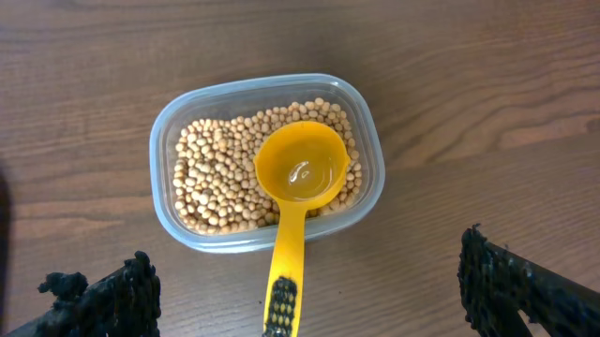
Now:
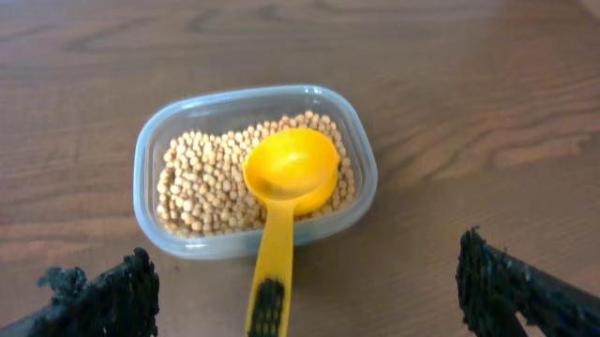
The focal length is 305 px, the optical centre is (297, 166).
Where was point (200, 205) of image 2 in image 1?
[214, 197]
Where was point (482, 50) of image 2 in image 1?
[507, 11]
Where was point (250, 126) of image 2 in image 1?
[260, 112]
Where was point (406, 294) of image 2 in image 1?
[401, 270]
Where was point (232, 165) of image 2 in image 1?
[242, 152]
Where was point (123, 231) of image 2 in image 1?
[141, 210]
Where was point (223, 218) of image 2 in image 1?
[237, 210]
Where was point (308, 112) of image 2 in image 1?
[319, 99]
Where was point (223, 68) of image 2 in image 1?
[227, 33]
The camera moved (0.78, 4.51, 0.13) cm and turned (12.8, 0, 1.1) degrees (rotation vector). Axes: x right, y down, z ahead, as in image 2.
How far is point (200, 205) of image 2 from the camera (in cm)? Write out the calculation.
Match in image 1: (214, 197)
Lens distortion: small
With the camera's turn undone = (214, 197) rotated by (-12.8, 0, -1.1) degrees = (211, 270)
Shift in y = 270 - 205 = 65 px
Pixels from centre = 270 - 166 = 104 px
Depth = (focal length * move down - pixels from centre * move ahead) / shift = (305 * 4.51 - 104 * 0.13) / 65 = (1375.55 - 13.52) / 65 = 1362.03 / 65 = 21.0 cm
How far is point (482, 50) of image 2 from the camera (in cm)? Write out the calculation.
Match in image 1: (507, 11)
Lens distortion: small
With the camera's turn undone = (507, 11) rotated by (-12.8, 0, -1.1) degrees = (488, 86)
Shift in y = 86 - 50 = 36 px
Pixels from centre = 86 - 166 = -80 px
Depth = (focal length * move down - pixels from centre * move ahead) / shift = (305 * 4.51 - (-80) * 0.13) / 36 = (1375.55 - (-10.4)) / 36 = 1385.95 / 36 = 38.5 cm
